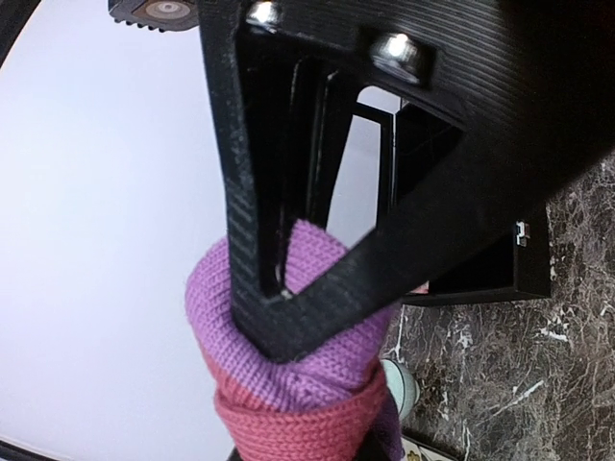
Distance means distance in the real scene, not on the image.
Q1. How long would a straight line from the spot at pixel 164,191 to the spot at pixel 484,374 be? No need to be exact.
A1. 594 mm

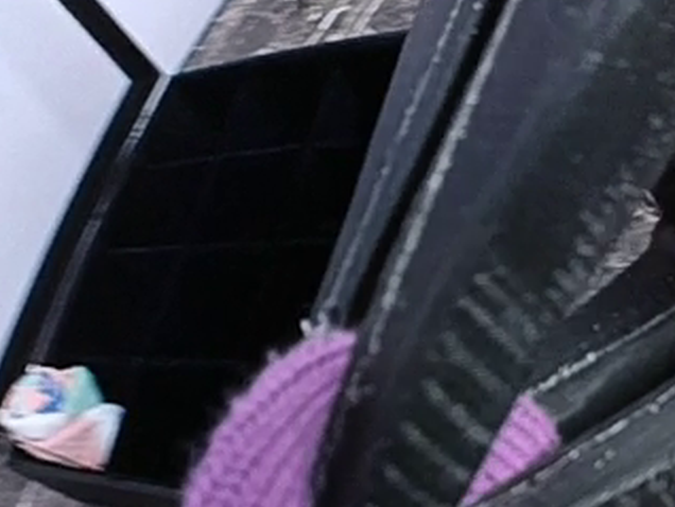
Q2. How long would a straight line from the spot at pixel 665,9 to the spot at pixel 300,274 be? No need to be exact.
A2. 423 mm

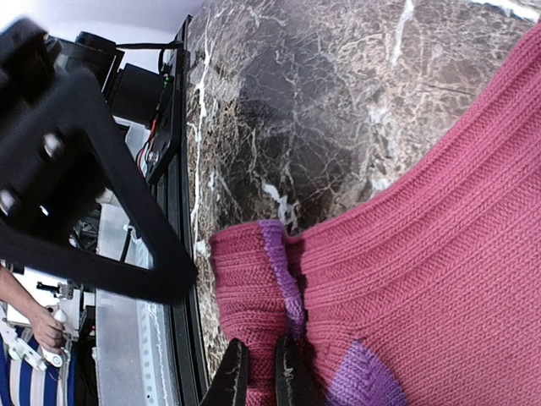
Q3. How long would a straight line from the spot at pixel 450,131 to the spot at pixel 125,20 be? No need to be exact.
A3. 539 mm

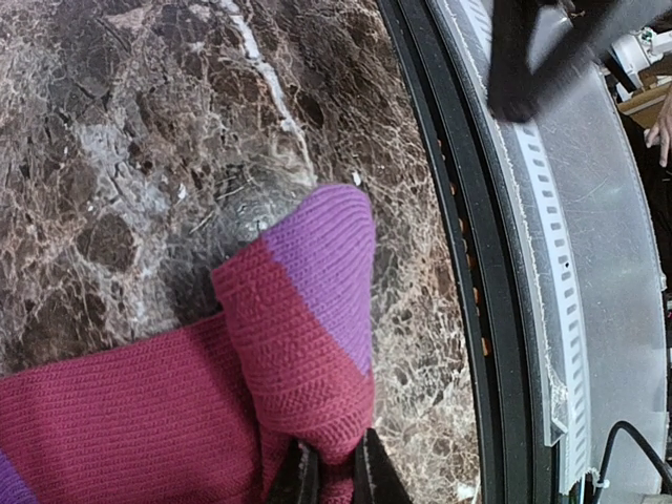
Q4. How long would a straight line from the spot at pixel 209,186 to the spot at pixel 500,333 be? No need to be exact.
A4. 143 mm

